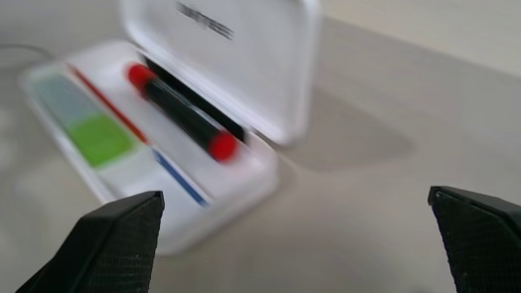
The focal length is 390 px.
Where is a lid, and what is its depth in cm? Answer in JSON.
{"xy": [228, 17], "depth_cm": 21.3}
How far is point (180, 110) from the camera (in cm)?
24.0
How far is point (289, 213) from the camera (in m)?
0.198
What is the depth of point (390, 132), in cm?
23.8
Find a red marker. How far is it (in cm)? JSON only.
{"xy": [217, 141], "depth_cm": 22.1}
